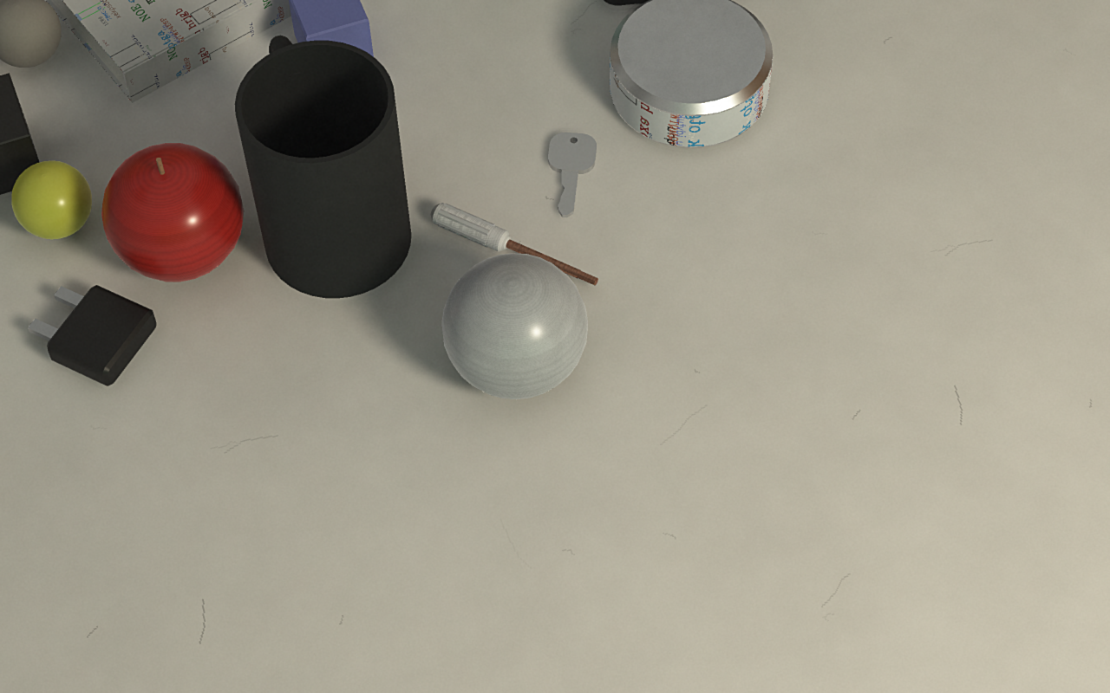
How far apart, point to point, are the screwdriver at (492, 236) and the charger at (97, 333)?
Estimated: 0.20 meters.
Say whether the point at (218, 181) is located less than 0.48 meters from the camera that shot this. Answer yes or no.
no
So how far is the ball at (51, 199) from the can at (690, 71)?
I get 0.33 meters.
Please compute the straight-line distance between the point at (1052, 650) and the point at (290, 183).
Looks like 0.41 meters.
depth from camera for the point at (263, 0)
That's 1.15 meters.
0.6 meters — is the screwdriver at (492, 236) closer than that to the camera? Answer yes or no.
no
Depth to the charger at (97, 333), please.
It's 1.04 meters away.
